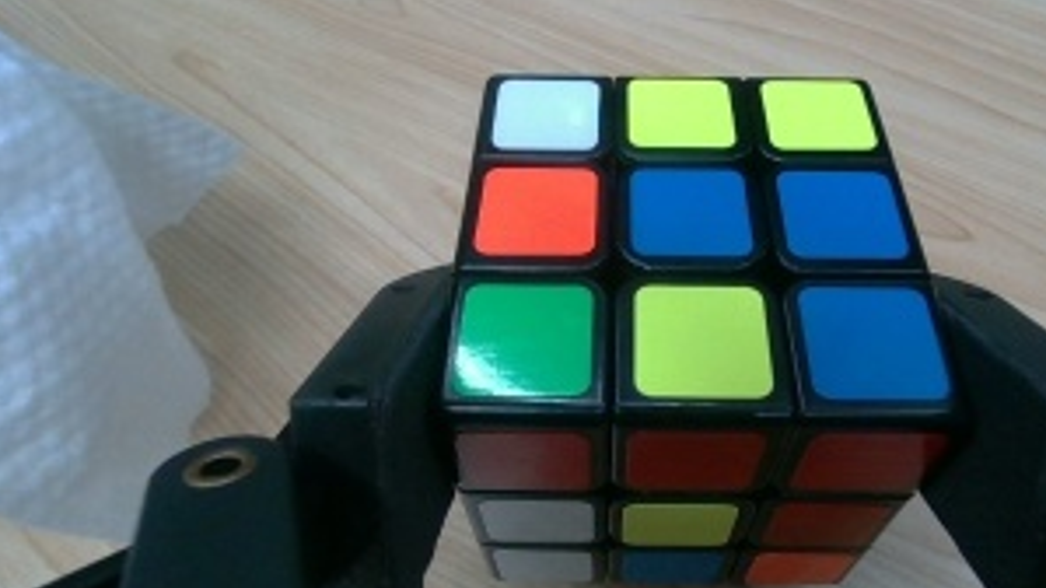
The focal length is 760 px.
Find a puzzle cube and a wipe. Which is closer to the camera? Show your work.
Puzzle cube: pixel (701, 386), depth ~ 7.0 cm
Wipe: pixel (36, 372), depth ~ 11.9 cm
Depths: 7.0 < 11.9
Closer to the camera: puzzle cube
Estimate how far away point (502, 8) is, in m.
0.256
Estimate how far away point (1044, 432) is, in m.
0.062
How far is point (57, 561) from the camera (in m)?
0.147
